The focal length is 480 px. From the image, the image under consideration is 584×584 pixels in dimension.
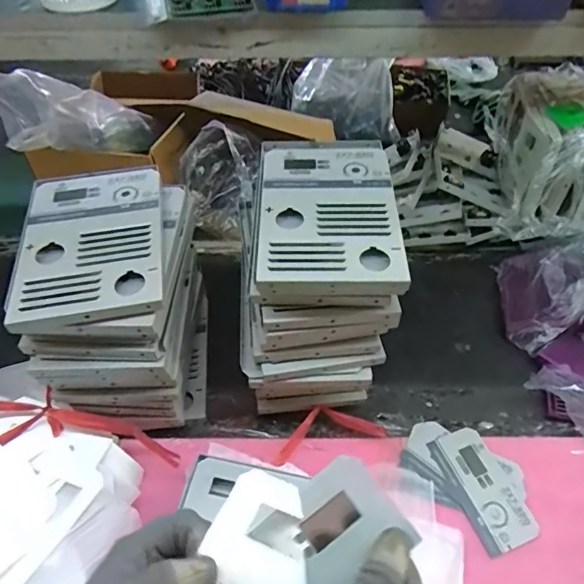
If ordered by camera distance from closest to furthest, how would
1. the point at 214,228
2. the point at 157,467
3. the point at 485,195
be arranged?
the point at 157,467
the point at 214,228
the point at 485,195

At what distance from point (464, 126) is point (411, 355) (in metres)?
0.734

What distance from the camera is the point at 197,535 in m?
0.315

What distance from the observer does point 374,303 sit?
51.6 centimetres

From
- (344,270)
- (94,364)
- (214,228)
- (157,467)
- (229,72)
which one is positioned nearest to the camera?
(344,270)

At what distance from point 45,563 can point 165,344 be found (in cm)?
26.5

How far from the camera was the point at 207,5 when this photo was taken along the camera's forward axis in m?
0.620

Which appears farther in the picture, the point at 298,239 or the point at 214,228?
the point at 214,228

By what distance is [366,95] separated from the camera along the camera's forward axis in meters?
1.114

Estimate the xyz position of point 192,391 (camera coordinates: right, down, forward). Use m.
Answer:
(-0.143, 0.144, 0.696)

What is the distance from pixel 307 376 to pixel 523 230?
470 millimetres

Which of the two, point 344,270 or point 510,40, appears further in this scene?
point 510,40

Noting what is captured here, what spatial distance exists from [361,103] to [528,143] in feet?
1.367

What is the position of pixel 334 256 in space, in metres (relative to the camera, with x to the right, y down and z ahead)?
(0.043, -0.035, 0.485)

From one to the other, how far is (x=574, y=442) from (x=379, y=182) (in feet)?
1.469

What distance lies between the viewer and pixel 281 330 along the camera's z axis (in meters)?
0.530

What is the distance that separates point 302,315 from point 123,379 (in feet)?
0.728

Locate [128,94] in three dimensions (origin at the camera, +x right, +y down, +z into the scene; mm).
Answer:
(-372, -451, 1099)

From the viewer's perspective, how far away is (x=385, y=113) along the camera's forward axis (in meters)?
1.067

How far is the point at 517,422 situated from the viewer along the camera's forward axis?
0.682 meters

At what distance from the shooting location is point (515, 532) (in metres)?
0.579

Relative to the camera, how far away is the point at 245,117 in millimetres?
813

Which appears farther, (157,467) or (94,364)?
(157,467)
